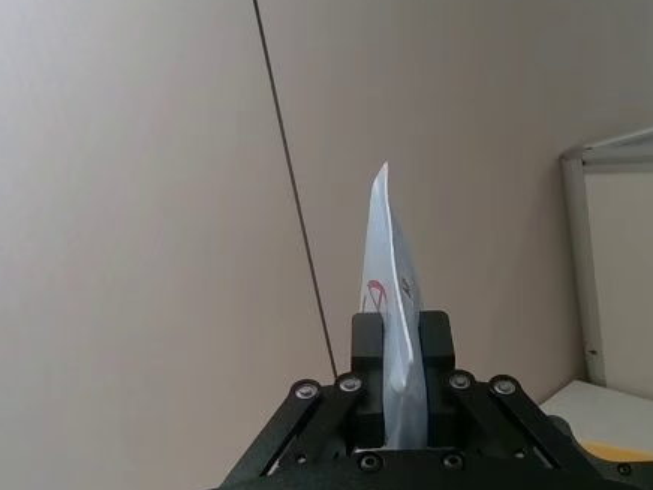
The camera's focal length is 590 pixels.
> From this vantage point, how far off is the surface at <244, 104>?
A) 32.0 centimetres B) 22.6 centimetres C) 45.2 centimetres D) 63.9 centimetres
C) 45.2 centimetres
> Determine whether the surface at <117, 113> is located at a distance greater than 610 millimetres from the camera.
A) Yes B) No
B) No
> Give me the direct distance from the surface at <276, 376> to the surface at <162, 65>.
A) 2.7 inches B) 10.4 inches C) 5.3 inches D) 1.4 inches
B) 10.4 inches
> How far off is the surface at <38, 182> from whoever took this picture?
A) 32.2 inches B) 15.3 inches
B) 15.3 inches
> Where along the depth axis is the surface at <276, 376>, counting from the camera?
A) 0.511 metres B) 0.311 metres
A) 0.511 metres
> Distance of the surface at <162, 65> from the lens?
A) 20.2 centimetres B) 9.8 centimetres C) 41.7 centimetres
C) 41.7 centimetres
